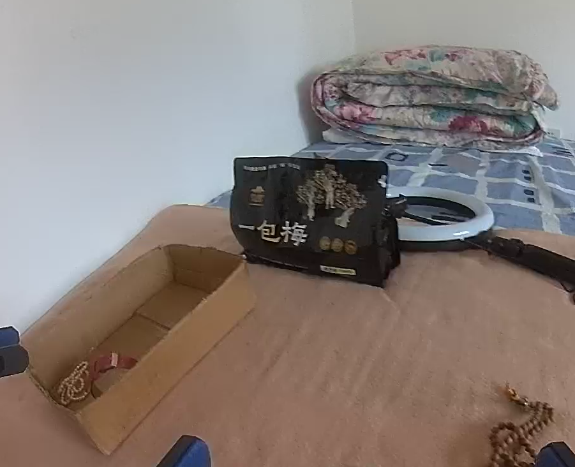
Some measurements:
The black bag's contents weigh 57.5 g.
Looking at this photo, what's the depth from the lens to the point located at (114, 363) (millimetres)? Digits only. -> 323
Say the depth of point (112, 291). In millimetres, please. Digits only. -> 478
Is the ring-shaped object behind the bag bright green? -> No, the ring-shaped object is white or pale grey, not bright green.
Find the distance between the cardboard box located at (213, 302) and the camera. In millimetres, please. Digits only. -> 398
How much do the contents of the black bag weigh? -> 57.5 g
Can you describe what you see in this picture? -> An open box with a few small items inside sits on a brownish surface near a black packaged bag, a pale ring on a dark stand and a string of brown beads, with folded bedding on a blue patterned cover behind them.
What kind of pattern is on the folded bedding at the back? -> It has a floral pattern with pink flowers and green leaves on a pale background.
